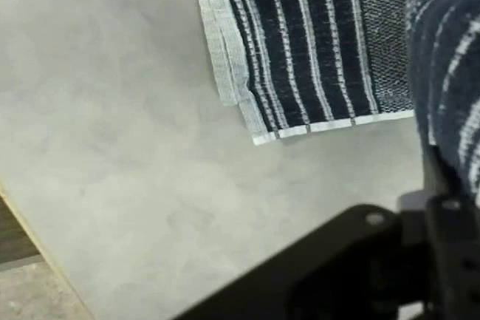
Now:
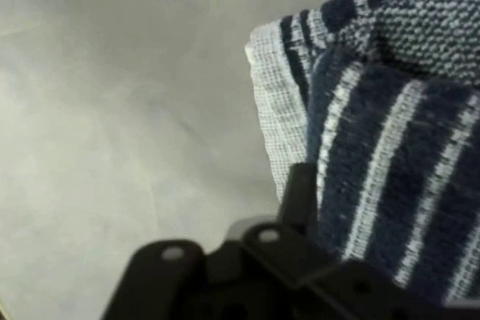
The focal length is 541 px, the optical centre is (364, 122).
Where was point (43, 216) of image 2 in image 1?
[28, 80]
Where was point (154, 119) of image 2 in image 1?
[128, 10]
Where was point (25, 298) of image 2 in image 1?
[3, 145]
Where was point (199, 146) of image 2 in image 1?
[159, 28]
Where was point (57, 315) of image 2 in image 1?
[31, 157]
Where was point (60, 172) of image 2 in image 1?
[48, 47]
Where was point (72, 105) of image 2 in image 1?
out of view
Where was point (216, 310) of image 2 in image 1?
on the gripper
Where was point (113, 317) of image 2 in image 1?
on the gripper
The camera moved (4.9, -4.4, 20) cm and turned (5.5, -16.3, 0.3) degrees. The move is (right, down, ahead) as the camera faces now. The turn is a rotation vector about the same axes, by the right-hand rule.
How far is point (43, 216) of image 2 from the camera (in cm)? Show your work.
Match in image 1: (28, 80)
Lens distortion: small
With the camera's turn undone = (28, 80) rotated by (-5.5, 16.3, -0.3) degrees = (214, 135)
Shift in x = 214 − 43 = 171 px
Pixels from centre = 214 − 364 = -150 px
Depth = (focal length × move right − pixels from centre × move ahead) ÷ shift = (541 × 4.9 − (-150) × 20) ÷ 171 = (2650.9 − (-3000)) ÷ 171 = 5650.9 ÷ 171 = 33.0 cm
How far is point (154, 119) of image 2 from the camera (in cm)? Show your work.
Match in image 1: (128, 10)
Lens distortion: small
With the camera's turn undone = (128, 10) rotated by (-5.5, 16.3, -0.3) degrees = (297, 71)
Shift in x = 297 − 154 = 143 px
Pixels from centre = 297 − 364 = -67 px
Depth = (focal length × move right − pixels from centre × move ahead) ÷ shift = (541 × 4.9 − (-67) × 20) ÷ 143 = (2650.9 − (-1340)) ÷ 143 = 3990.9 ÷ 143 = 27.9 cm
